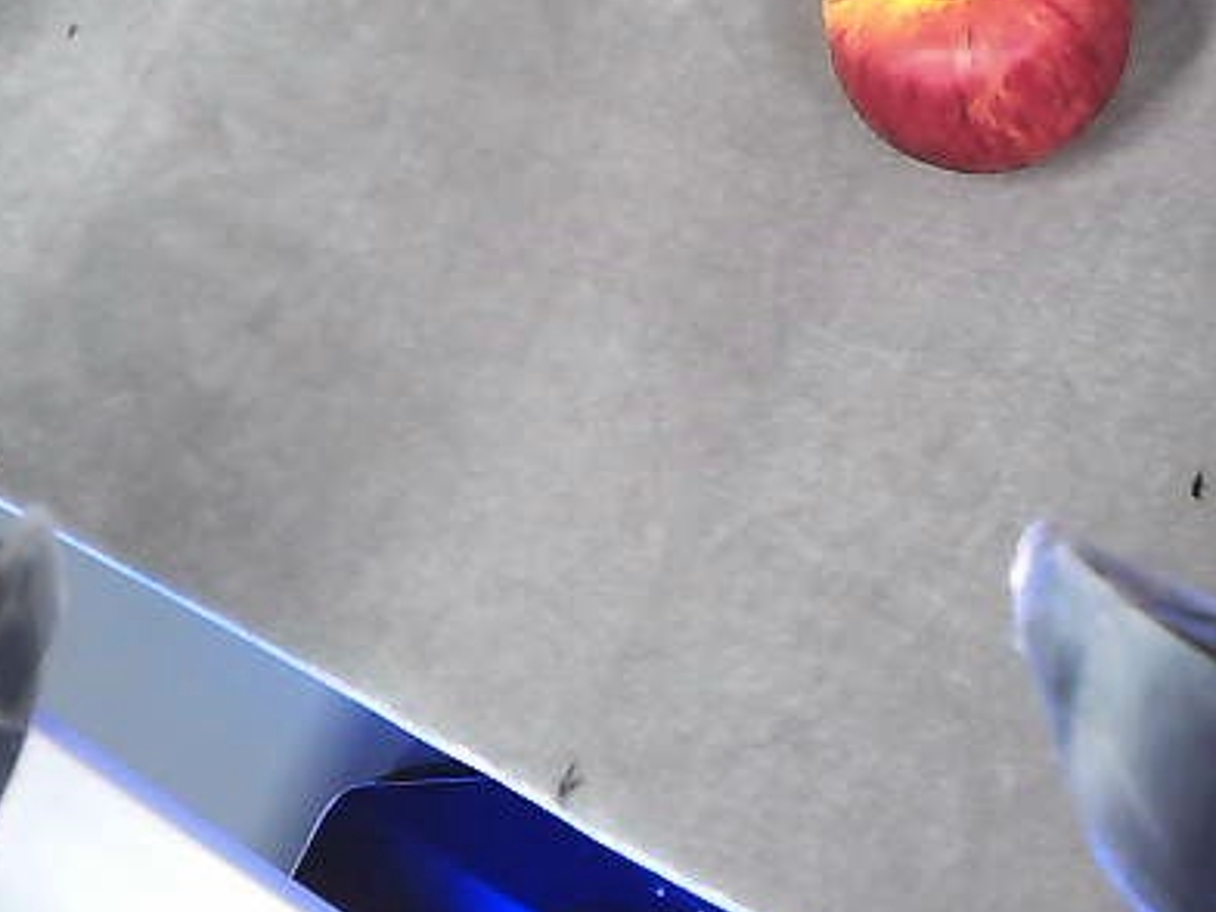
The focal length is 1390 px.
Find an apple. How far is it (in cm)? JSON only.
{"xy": [978, 10], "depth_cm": 31.2}
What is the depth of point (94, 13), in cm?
50.0
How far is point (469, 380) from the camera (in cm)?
39.4
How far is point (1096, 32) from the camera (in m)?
0.310
